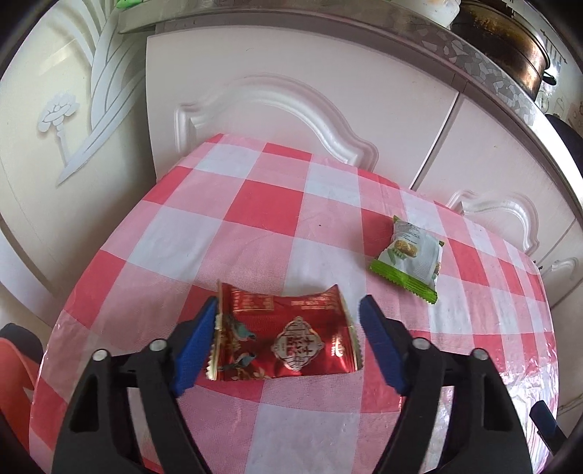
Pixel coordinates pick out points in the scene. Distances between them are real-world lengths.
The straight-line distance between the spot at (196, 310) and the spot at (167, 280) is 3 centimeters.
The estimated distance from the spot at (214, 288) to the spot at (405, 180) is 26 centimeters.
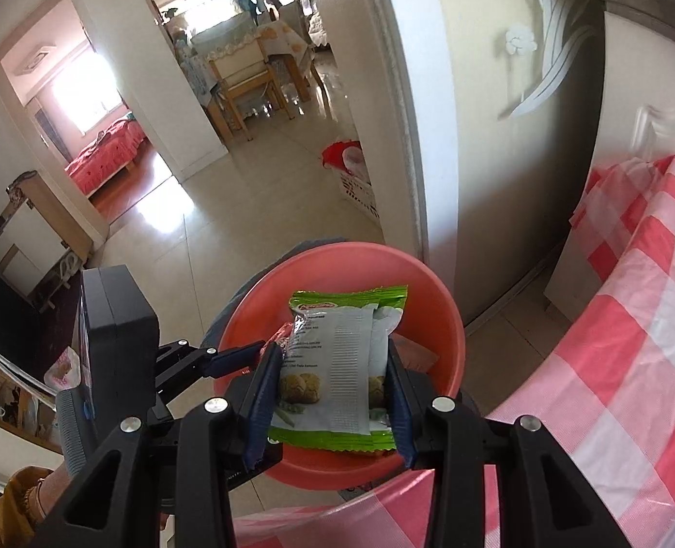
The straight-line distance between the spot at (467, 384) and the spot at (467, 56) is 64 centimeters.
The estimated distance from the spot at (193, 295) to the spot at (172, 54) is 156 centimeters.
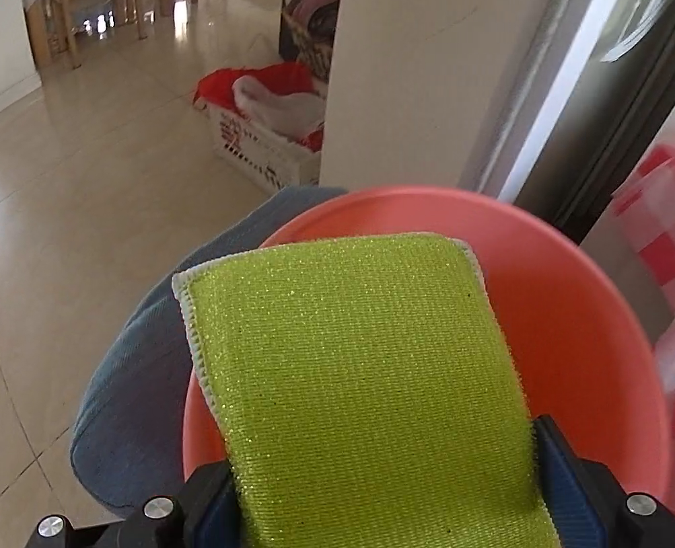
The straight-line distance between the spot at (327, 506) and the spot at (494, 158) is 24 centimeters.
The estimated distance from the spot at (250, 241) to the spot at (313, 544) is 16 centimeters.
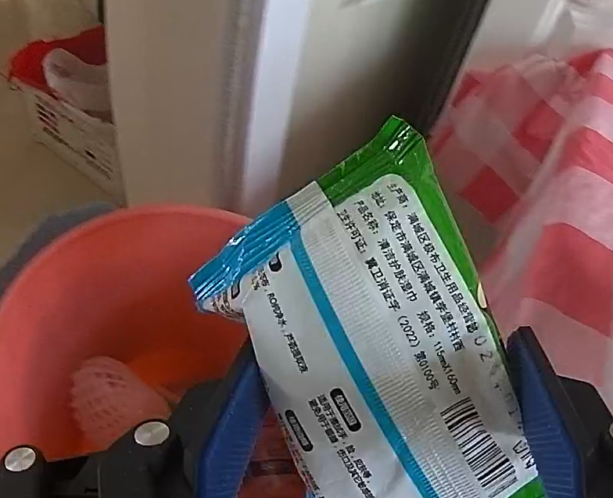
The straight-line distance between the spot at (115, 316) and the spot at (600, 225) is 31 centimeters.
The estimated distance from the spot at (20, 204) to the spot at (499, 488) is 104 centimeters.
